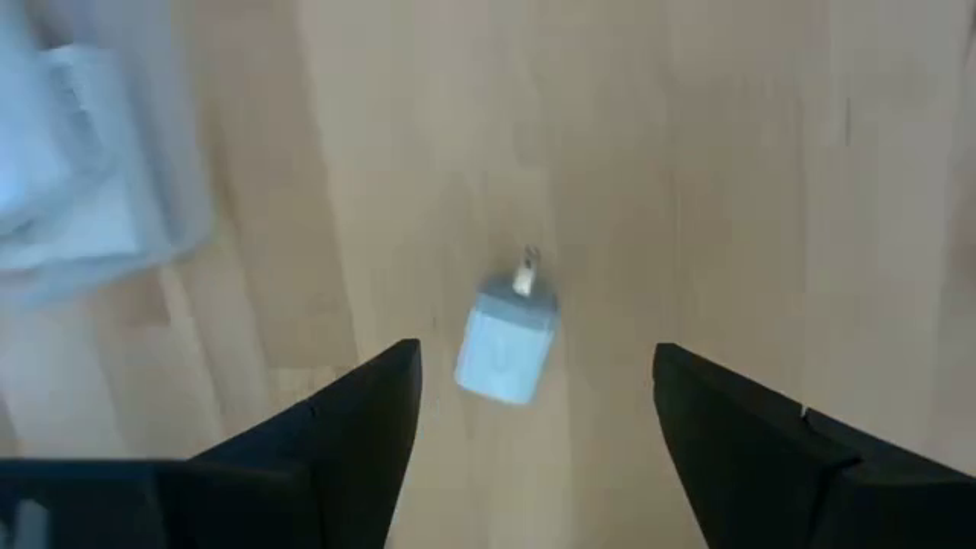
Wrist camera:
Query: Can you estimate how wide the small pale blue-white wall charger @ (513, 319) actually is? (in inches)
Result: 1.2
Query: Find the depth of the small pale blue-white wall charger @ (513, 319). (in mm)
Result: 180
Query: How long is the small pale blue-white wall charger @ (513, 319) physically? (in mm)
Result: 61
